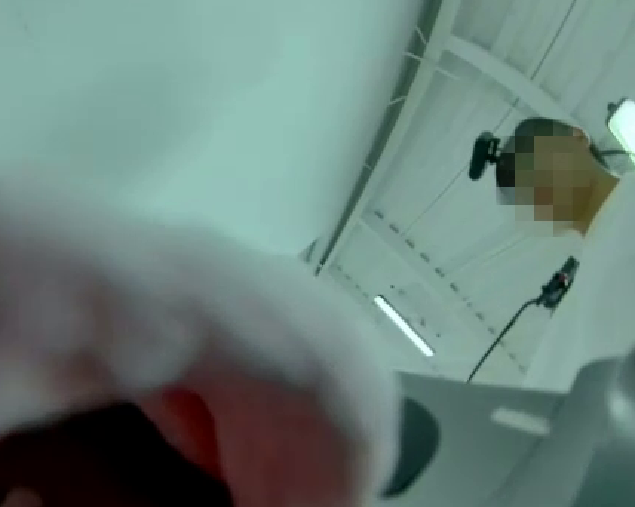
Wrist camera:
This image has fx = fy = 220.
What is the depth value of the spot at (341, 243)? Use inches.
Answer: I'd say 143.1 in.
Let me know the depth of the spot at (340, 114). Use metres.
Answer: About 1.268 m from the camera.
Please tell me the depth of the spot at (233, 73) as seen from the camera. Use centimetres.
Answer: Depth: 57.3 cm.
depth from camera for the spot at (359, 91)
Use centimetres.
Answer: The camera is 123.1 cm from the spot at (359, 91).
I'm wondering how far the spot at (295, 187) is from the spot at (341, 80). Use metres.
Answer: Around 0.734 m.
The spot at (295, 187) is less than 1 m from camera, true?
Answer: nope
